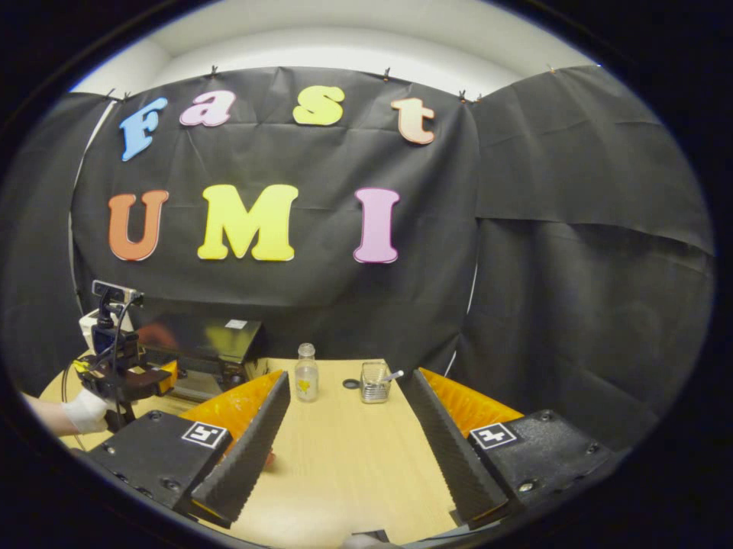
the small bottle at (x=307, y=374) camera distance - 0.55 metres.
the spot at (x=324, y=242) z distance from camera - 0.85 metres.
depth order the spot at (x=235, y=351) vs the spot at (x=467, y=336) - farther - The spot at (x=467, y=336).
